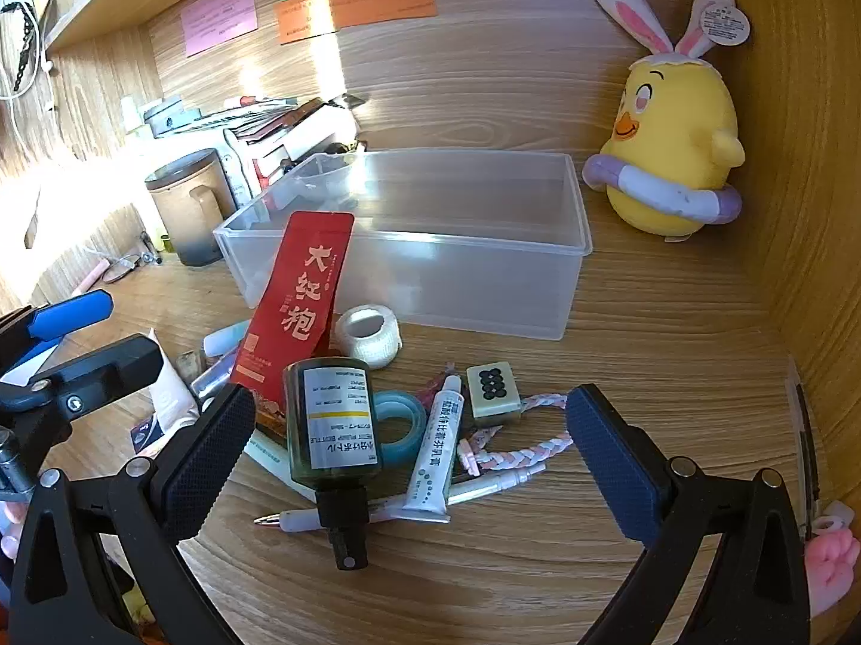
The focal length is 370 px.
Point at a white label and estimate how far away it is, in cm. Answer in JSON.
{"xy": [334, 432], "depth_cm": 13.7}
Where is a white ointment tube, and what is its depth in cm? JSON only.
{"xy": [437, 456], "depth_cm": 15.5}
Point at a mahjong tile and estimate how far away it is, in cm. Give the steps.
Pixel: (494, 385)
Opposite edges: (470, 398), (517, 389)
Size in pixels = sqrt((517 - 470)**2 + (398 - 389)**2) = 48 px
Real size ~ 2.5 cm
Distance = focal length * real size / size in pixels = 370 * 2.5 / 48 = 19.3 cm
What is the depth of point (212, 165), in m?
0.34
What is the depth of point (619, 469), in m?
0.07
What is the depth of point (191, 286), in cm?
34.4
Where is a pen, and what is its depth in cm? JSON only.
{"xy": [393, 504], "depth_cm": 14.7}
